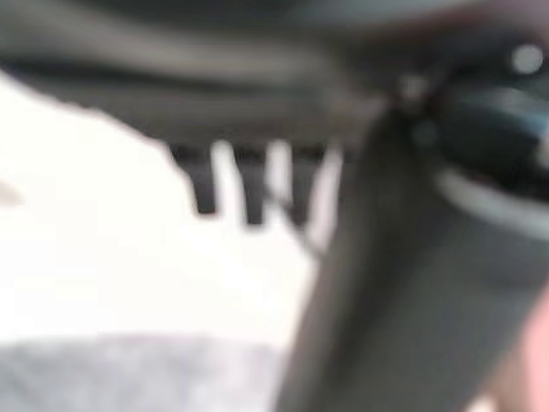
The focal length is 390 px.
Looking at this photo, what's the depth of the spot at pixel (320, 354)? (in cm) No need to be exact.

6

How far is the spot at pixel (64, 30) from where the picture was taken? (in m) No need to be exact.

0.04

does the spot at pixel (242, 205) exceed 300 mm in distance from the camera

nope

